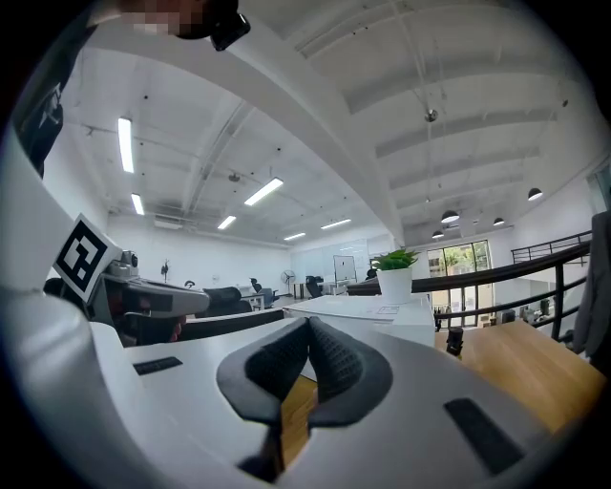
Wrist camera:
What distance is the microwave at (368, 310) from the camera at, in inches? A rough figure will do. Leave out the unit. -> 14
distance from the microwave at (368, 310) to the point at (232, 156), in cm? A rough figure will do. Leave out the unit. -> 388
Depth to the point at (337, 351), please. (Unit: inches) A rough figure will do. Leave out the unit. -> 3
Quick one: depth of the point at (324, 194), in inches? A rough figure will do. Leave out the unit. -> 193
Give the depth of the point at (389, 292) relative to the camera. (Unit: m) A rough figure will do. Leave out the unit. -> 0.37
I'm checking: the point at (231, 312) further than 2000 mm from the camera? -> no
